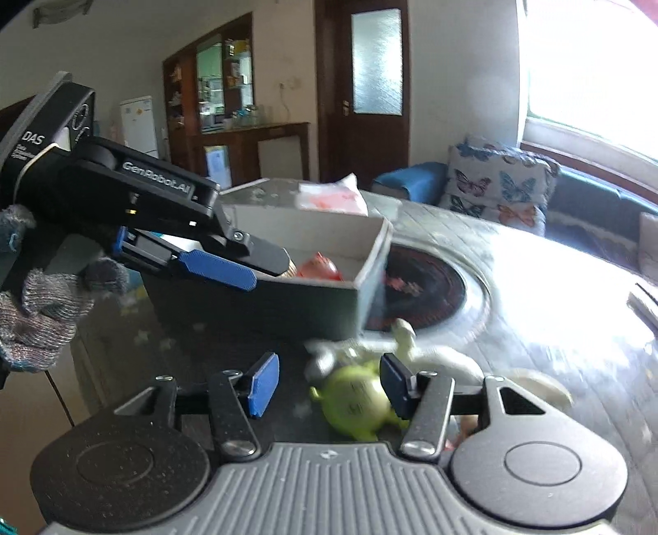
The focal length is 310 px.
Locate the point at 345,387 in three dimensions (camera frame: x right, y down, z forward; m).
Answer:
(0.010, 0.068, 0.197)

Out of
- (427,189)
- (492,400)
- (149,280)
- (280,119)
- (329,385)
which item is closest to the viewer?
(492,400)

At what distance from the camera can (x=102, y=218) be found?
0.398ft

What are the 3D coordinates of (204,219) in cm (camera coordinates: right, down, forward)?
(-5.6, -2.9, 12.5)

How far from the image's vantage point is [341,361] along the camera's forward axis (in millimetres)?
240

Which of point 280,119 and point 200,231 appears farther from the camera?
point 280,119

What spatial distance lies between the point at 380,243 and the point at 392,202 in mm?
408

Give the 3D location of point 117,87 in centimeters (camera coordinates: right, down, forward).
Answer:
(-299.5, -277.7, 282.8)

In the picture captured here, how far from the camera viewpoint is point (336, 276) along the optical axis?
327mm

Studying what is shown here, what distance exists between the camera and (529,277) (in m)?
0.41

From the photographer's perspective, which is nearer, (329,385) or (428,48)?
(329,385)

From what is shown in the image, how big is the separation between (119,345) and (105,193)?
10.68 inches

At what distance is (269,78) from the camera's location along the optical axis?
2.42 m

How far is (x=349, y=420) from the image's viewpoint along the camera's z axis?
189 mm

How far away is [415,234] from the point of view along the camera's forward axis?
1.757 ft

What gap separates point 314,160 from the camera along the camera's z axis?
2.60 meters

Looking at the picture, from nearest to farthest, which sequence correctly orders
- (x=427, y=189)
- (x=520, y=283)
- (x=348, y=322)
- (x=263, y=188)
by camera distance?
(x=348, y=322) < (x=520, y=283) < (x=263, y=188) < (x=427, y=189)

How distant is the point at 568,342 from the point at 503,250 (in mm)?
244

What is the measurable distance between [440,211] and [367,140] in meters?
2.04

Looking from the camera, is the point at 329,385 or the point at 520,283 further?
the point at 520,283

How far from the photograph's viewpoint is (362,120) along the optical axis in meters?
2.34

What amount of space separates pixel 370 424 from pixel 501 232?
1.737ft

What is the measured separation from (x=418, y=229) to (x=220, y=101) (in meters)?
4.63
